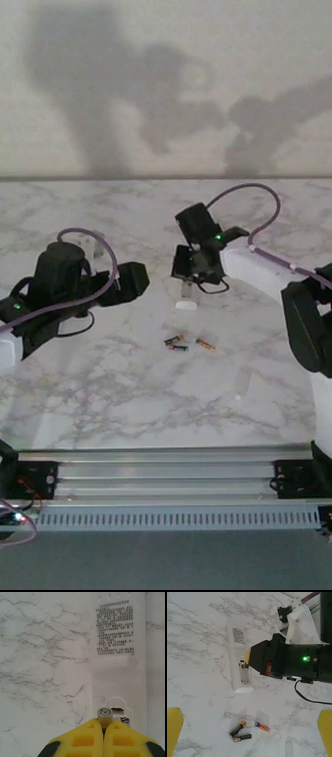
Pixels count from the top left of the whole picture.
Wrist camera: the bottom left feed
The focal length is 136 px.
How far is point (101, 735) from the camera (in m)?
0.07
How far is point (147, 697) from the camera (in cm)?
12.5
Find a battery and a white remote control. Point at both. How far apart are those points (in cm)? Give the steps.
Battery: at (105, 714), depth ≈ 8.6 cm
White remote control: at (118, 657), depth ≈ 11.2 cm
Offset across the image ≈ 4.2 cm
Depth offset = 11.2 − 8.6 = 2.6 cm
Straight-line distance = √(offset across the image² + depth offset²) = √(4.2² + 2.6²) = 4.9 cm
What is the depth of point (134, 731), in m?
0.07
